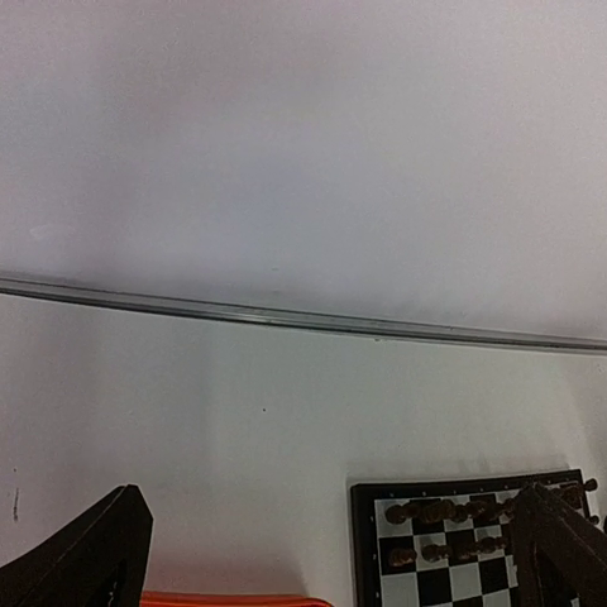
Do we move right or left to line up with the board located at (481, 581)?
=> right
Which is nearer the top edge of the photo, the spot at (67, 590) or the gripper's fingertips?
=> the gripper's fingertips
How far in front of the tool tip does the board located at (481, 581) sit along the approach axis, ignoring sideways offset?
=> 10.8 centimetres
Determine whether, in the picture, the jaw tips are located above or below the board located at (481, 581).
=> above
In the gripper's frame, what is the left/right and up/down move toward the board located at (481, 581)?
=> right 13.2 centimetres, then down 26.6 centimetres
